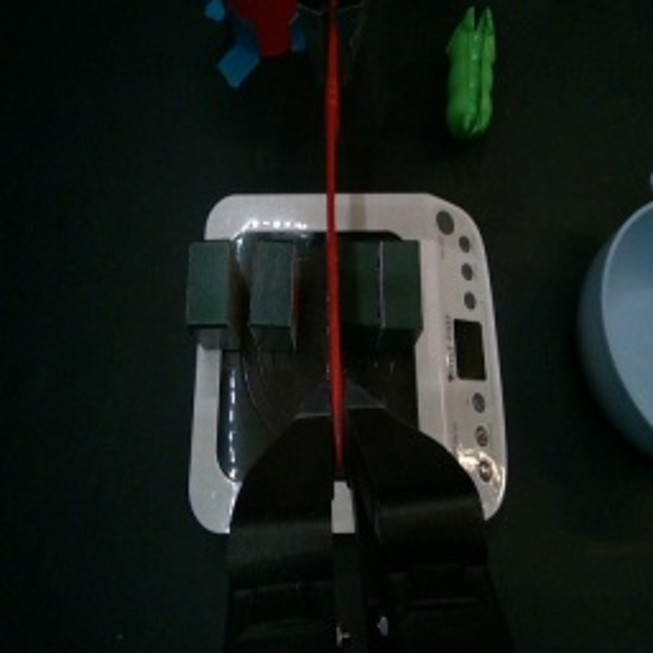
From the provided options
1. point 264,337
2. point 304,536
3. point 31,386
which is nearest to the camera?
point 304,536

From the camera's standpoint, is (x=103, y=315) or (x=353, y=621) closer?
(x=353, y=621)

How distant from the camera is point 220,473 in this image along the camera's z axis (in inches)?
9.04

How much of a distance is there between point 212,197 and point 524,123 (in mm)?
246

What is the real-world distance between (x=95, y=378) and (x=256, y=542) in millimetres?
241

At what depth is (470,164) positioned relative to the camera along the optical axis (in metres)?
0.305

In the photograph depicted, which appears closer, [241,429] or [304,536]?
[304,536]

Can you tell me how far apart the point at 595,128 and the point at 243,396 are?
1.021 ft

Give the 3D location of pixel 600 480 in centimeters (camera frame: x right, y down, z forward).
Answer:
(17.4, 7.3, 25.3)

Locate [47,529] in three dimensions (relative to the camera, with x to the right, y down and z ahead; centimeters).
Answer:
(-17.3, 9.3, 24.4)

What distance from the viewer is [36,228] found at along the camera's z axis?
0.951 feet

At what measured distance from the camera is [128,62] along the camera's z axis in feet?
1.069

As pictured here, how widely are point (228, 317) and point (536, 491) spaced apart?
20.6 centimetres

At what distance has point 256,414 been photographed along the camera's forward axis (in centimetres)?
24.3

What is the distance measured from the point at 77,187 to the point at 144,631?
237 millimetres

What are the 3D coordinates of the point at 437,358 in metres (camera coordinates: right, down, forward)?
(0.067, 0.014, 0.246)

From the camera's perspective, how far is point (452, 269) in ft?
0.871

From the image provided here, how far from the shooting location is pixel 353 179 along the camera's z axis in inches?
11.80

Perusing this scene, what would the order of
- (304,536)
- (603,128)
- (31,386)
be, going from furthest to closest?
(603,128)
(31,386)
(304,536)

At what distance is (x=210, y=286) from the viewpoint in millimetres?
216

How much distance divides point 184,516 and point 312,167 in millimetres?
203

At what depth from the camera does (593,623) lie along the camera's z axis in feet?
0.769

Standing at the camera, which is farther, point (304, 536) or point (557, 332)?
point (557, 332)
